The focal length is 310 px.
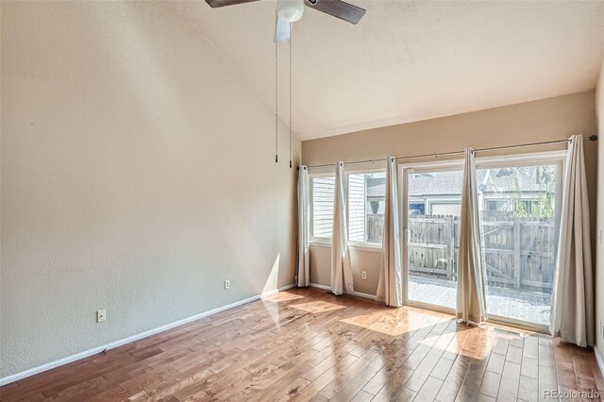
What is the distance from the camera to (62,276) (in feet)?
9.23

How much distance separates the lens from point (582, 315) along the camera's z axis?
120 inches

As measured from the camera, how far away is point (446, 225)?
13.5 feet

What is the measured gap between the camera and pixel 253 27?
11.8 ft

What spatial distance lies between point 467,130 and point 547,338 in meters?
2.48

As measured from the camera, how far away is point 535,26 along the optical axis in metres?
2.72

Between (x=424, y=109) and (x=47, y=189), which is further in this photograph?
(x=424, y=109)

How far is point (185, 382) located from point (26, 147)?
7.83 ft

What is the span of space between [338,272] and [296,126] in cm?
249

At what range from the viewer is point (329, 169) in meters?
5.18

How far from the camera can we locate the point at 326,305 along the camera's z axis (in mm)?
4430

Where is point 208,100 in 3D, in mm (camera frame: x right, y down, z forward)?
(-1228, -1314, 4023)

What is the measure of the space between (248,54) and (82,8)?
1765 millimetres

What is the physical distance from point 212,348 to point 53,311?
146cm

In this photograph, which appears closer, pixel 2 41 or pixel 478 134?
pixel 2 41

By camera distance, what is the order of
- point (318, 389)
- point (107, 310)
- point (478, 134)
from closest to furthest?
1. point (318, 389)
2. point (107, 310)
3. point (478, 134)

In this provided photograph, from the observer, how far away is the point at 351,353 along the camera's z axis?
2.98 metres

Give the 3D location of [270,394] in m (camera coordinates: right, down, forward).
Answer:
(-0.24, 1.47, 2.34)

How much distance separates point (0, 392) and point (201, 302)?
189 cm

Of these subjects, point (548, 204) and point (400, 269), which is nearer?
point (548, 204)

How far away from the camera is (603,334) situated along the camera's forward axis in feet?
8.63

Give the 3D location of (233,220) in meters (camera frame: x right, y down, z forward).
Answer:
(-0.96, 0.27, 4.33)

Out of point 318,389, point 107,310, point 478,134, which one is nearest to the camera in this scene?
point 318,389
